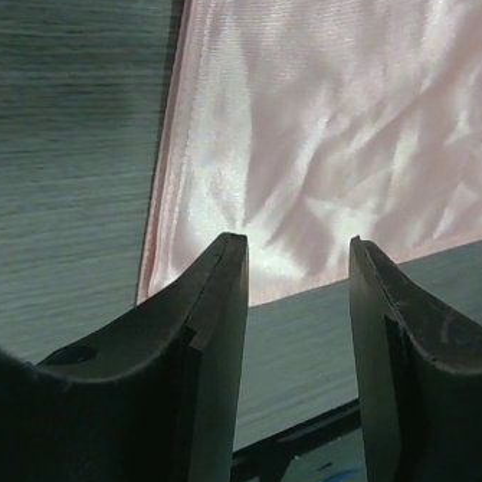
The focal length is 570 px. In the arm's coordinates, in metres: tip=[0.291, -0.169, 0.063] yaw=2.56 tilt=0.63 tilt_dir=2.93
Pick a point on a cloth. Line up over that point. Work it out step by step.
Cloth: pixel (459, 38)
Where the gripper would land: (207, 154)
Error right in the image ≈ 0.110 m
Error up in the image ≈ 0.014 m
Image right, in the arm's axes = (cos(yaw), sin(yaw)) = (cos(2.56), sin(2.56)) = (-0.836, 0.549)
Image up, in the arm's axes = (-sin(yaw), cos(yaw)) = (-0.549, -0.836)
Move = error right · image right + error up · image up = 0.110 · (-0.836, 0.549) + 0.014 · (-0.549, -0.836) = (-0.100, 0.049) m
Goal = tip + move = (0.291, -0.169) + (-0.100, 0.049) = (0.191, -0.120) m
Distance to move = √((-0.100)² + 0.049²) = 0.111 m
Lined up already (within 0.02 m)? 0.111 ≥ 0.02, so no
